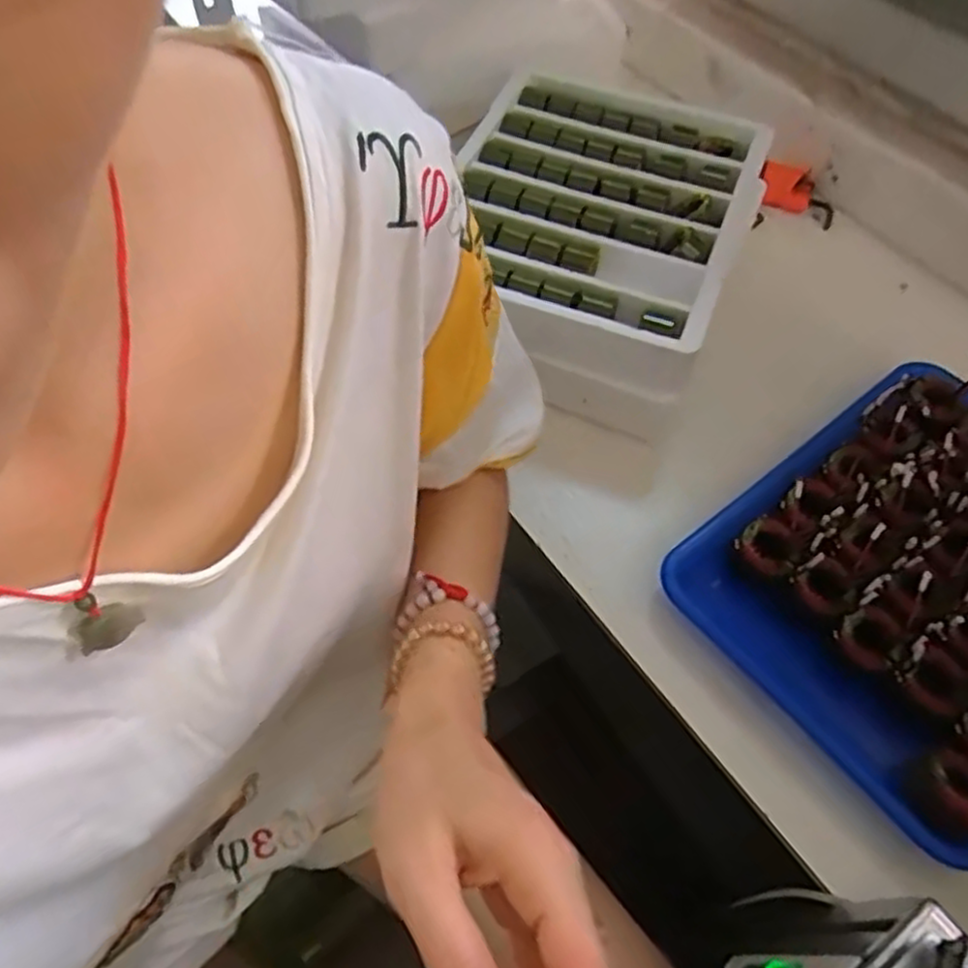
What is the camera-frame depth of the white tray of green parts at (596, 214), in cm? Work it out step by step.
Opposite edges: (458, 152), (750, 228)
Real span across the line of sight ≈ 26.1 cm
Span in the image = √((750 − 458)² + (228 − 152)²) = 302 px
Focal length ≈ 730 px
Depth = focal length × real span ÷ span in the image = 730 × 26.1 ÷ 302 = 63.1 cm
